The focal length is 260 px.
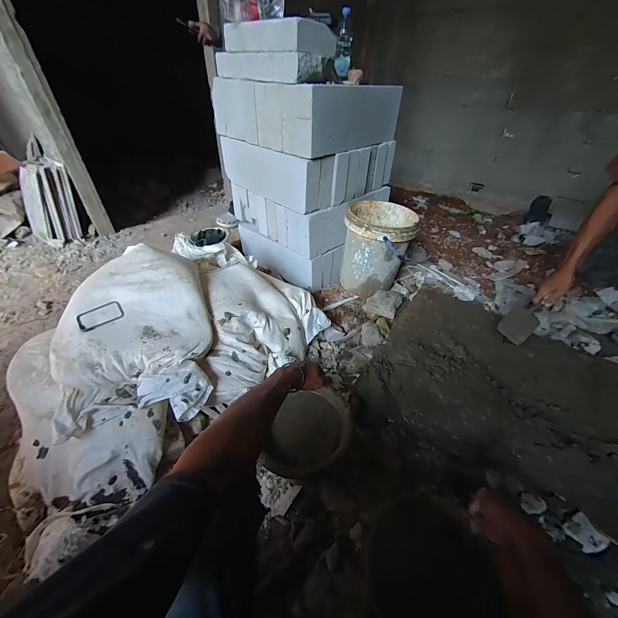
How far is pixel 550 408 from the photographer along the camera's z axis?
786 millimetres

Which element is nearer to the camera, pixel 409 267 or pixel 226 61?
pixel 226 61

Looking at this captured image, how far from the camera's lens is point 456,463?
0.708 meters

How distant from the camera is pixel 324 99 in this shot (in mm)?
829

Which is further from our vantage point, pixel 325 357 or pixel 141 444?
pixel 325 357

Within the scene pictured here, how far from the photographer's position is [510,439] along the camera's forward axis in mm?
709

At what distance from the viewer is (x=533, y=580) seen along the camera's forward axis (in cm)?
32.3

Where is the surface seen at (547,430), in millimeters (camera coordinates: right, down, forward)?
(644, 329, 705)

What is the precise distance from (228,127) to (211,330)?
3.039 feet

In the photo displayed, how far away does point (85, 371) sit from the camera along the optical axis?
62.0cm

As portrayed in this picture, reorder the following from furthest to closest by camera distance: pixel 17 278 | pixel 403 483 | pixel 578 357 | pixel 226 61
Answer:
pixel 17 278
pixel 226 61
pixel 578 357
pixel 403 483

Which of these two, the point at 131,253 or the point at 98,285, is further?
the point at 131,253

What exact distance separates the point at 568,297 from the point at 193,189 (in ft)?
9.320

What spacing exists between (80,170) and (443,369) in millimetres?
2025

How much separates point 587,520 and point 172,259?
129.5 centimetres

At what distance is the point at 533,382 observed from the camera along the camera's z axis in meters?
0.875

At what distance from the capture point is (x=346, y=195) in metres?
1.139

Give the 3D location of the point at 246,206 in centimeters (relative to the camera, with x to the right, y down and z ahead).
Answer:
(-32.5, -53.8, 136.3)

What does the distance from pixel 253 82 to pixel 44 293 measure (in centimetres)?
134.1

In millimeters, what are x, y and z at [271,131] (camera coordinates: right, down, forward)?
(-142, -672, 985)

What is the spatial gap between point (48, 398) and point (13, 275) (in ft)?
3.741

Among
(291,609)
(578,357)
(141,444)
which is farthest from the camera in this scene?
(578,357)

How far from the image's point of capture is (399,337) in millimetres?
995
